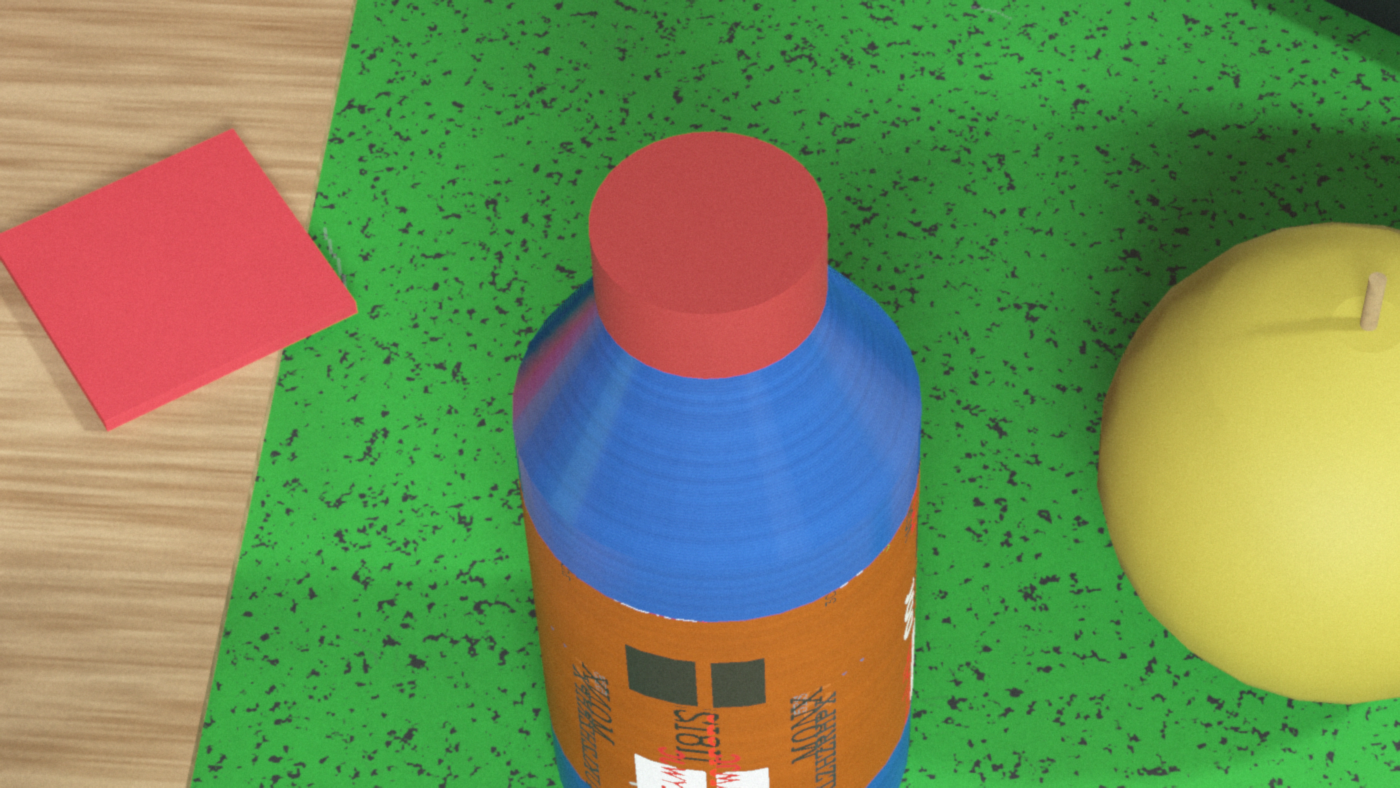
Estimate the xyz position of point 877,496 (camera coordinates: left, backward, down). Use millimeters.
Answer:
(-23, -436, 13)

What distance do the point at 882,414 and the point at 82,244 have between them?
0.190 meters

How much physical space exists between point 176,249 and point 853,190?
11.7cm

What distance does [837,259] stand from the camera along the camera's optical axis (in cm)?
57.1

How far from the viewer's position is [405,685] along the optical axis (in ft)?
1.712

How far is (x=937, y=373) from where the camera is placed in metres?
0.556

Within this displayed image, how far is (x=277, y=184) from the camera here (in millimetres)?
582

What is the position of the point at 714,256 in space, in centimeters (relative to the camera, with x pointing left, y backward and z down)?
(-0.2, -41.4, -1.7)

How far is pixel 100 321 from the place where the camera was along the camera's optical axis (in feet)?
1.840

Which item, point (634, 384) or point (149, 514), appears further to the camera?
point (149, 514)

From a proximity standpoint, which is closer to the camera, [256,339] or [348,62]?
[256,339]

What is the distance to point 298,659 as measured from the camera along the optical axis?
0.525m

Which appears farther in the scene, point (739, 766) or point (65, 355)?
point (65, 355)

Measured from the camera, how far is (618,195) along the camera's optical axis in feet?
1.380

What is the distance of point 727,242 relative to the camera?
0.415m

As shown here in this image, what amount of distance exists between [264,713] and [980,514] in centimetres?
11.9

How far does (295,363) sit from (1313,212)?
0.579ft

